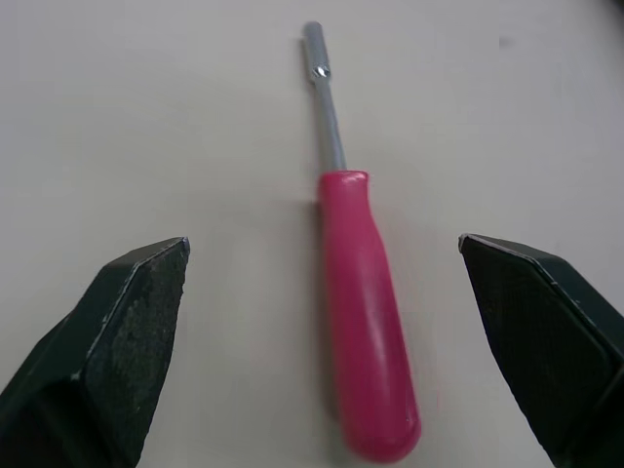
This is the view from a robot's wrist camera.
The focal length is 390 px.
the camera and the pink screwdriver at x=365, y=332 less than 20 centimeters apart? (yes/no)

Yes

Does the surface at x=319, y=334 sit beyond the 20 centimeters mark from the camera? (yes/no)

No

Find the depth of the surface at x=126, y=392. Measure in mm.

It's roughly 63 millimeters from the lens.

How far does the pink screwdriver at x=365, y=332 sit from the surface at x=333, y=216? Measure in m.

It comes to 0.035 meters.

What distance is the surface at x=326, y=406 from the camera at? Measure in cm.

It's 10.5 centimeters away.

